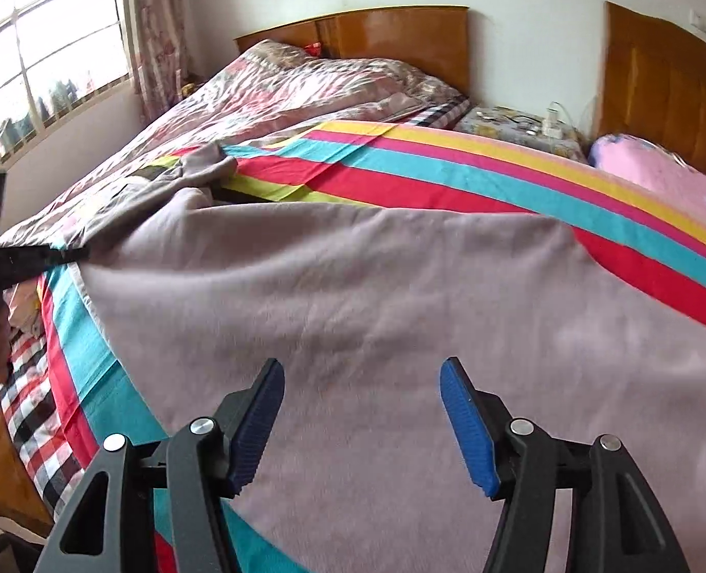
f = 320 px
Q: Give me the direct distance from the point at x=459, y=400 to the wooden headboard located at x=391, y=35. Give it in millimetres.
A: 1652 mm
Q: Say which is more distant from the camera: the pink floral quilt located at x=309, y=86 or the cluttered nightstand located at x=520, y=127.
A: the pink floral quilt
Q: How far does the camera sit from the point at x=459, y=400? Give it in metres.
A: 0.093 m
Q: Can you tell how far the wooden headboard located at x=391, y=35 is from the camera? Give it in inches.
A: 46.0 in
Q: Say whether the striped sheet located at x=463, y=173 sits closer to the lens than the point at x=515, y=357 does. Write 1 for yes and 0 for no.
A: 0
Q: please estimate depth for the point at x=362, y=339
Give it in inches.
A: 7.6 in
